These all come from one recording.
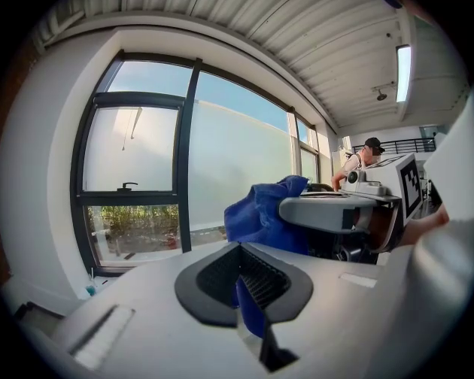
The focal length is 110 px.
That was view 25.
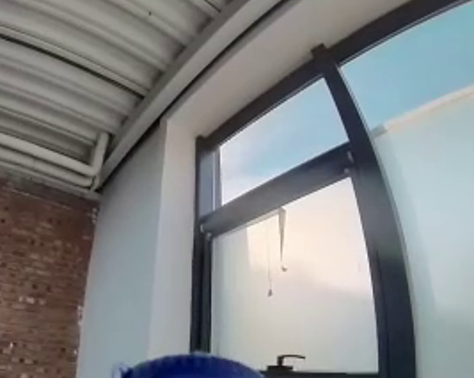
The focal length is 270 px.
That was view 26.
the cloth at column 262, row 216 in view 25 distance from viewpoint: 114 mm.
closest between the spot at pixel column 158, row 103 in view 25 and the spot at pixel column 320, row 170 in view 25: The spot at pixel column 158, row 103 in view 25.
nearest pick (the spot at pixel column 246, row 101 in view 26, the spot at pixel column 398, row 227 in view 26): The spot at pixel column 398, row 227 in view 26.
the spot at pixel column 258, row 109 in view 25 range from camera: 1372 mm.
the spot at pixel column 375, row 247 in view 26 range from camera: 912 mm.
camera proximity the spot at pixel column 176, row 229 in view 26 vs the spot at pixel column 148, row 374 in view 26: The spot at pixel column 148, row 374 in view 26.
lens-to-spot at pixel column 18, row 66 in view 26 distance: 1503 mm.
